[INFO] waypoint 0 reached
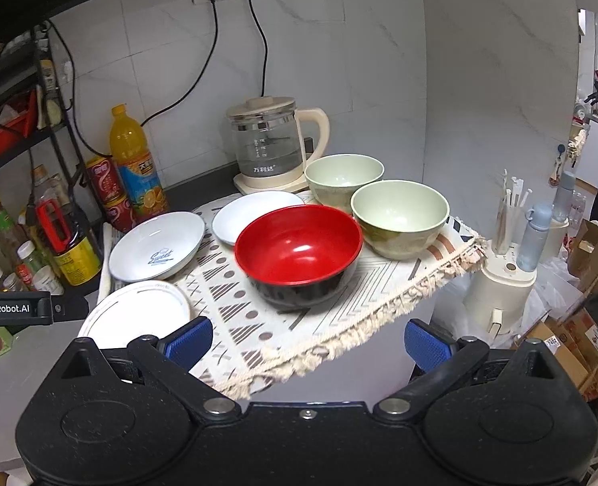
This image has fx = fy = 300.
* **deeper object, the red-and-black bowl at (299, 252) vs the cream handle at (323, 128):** The cream handle
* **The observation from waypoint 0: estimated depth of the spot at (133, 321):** 0.392 metres
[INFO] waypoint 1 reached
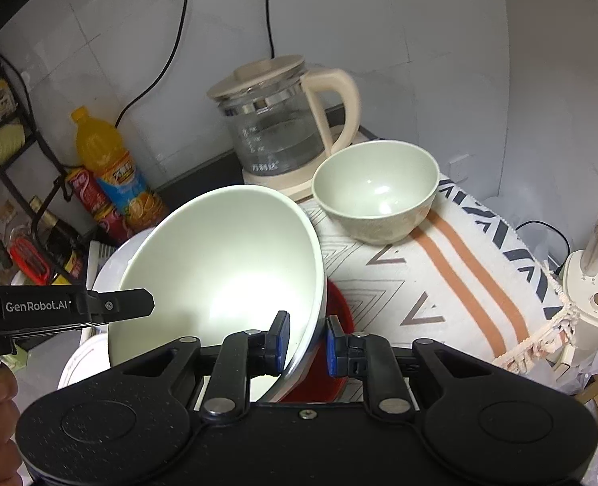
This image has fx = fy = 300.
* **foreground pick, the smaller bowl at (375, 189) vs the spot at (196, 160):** The smaller bowl at (375, 189)
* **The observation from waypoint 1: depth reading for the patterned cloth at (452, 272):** 0.295 metres
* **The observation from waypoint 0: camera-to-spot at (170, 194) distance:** 0.669 metres
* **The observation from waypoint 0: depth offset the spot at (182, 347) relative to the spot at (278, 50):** -0.540 metres
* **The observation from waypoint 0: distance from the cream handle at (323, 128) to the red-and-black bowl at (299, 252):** 0.299 metres
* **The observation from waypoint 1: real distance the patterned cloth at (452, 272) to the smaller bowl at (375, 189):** 0.160 metres
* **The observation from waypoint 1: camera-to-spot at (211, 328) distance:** 0.200 metres
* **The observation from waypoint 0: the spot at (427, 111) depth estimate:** 1.019 metres
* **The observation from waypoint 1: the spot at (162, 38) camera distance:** 0.382 metres
